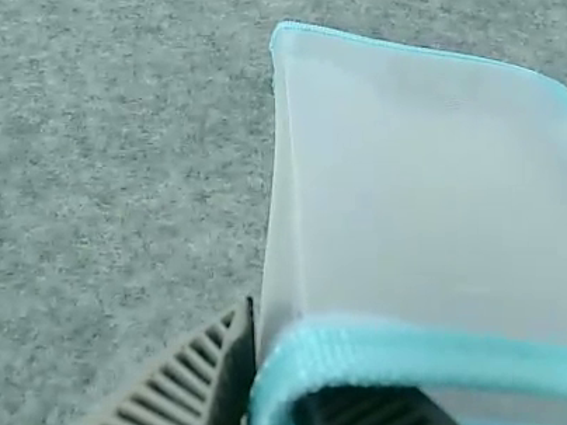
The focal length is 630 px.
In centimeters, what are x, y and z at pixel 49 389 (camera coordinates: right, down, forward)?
(-7.0, 5.3, 19.4)

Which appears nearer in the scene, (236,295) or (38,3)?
(236,295)

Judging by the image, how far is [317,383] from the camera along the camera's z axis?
0.101m

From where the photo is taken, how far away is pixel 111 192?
0.235m

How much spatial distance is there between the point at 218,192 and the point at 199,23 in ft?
0.307

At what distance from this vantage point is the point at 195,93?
0.869ft

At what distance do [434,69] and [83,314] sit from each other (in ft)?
0.540

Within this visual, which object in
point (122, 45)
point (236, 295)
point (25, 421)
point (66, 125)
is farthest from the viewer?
point (122, 45)

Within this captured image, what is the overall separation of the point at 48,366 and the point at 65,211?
0.057 meters

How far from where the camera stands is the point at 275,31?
286 millimetres

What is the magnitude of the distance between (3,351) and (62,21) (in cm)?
15.0

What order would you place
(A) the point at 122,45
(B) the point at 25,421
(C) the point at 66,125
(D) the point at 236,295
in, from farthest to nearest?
1. (A) the point at 122,45
2. (C) the point at 66,125
3. (D) the point at 236,295
4. (B) the point at 25,421

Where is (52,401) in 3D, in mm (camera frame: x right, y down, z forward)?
(-68, 56, 192)

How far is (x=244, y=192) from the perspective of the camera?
0.236 m

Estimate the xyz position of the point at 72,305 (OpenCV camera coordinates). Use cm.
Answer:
(-6.8, 3.0, 20.9)

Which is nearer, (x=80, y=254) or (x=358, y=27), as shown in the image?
(x=80, y=254)

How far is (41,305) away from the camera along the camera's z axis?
0.209m

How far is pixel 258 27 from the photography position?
28.9cm

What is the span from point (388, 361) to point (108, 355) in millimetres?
123

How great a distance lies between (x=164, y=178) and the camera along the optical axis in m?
0.239

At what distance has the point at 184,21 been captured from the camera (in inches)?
11.35

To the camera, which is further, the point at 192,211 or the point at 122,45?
the point at 122,45

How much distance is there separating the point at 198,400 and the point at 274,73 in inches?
7.45
